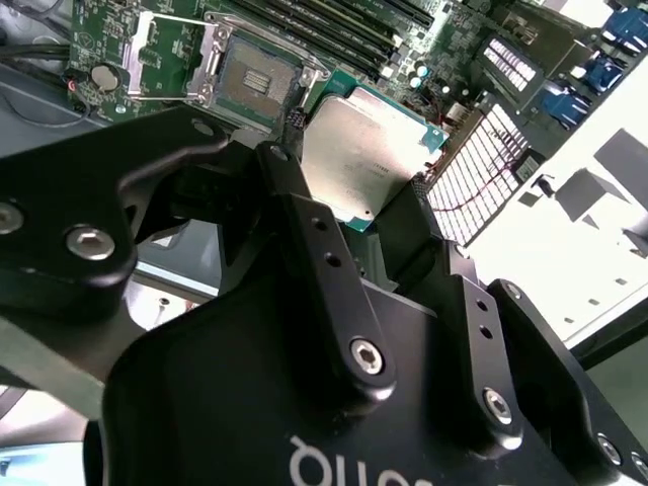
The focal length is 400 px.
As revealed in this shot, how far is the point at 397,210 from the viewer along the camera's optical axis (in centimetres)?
15.5

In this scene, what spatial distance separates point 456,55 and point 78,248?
0.313 m

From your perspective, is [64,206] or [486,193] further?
[486,193]

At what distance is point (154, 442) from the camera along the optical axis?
0.051m

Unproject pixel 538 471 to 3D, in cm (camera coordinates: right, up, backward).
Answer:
(4.1, -4.4, -7.5)

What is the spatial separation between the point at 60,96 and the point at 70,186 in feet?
1.146

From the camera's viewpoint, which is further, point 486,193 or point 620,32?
point 486,193

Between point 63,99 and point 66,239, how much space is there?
35.8 cm

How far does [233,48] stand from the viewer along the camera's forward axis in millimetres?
303

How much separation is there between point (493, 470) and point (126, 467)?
60mm

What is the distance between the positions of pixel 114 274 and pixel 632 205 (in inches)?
17.93

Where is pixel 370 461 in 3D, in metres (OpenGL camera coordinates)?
(0.007, -0.034, -0.061)

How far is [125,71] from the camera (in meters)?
0.322

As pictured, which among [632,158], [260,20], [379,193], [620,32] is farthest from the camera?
[632,158]

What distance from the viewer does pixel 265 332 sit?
0.071 meters

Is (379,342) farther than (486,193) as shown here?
No

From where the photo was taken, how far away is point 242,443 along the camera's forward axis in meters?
0.055

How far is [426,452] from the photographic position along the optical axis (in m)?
0.067

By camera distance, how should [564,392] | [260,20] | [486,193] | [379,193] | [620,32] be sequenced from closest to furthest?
[564,392] < [379,193] < [620,32] < [486,193] < [260,20]

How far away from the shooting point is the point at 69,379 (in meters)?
0.062

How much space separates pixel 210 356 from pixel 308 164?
10.1 centimetres

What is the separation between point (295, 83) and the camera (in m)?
0.318

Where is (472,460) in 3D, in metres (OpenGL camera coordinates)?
(0.027, -0.038, -0.070)
